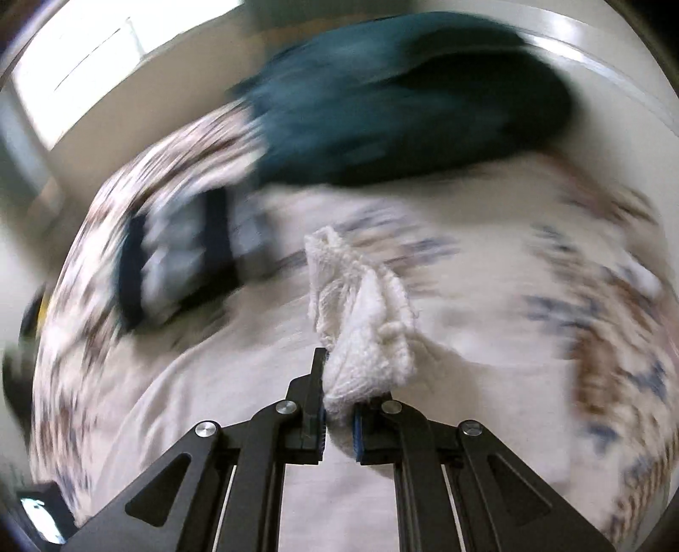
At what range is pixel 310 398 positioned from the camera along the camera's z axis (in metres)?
0.08

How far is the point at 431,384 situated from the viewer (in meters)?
0.15

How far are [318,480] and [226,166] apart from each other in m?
0.41

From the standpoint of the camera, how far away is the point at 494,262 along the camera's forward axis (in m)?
0.20

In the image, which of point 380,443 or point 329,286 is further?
point 329,286

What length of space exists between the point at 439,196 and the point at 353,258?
0.18 metres

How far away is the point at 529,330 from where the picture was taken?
16.2cm

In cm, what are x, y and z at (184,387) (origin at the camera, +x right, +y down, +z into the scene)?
(-12.7, 8.2, 17.3)

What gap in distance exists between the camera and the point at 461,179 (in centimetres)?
25.9

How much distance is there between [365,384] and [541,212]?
0.920ft

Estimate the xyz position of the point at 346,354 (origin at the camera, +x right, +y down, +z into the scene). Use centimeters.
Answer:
(0.2, 2.3, 8.8)

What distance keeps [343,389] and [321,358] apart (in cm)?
2.5

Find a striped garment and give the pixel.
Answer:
(178, 254)

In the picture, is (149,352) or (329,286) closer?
(329,286)

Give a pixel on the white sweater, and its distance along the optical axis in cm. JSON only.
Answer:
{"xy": [365, 314], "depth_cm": 9.5}

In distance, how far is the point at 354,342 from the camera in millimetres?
89

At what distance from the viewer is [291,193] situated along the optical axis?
283 mm

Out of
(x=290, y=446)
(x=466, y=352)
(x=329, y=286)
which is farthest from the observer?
(x=466, y=352)

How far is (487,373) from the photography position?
15.3 cm
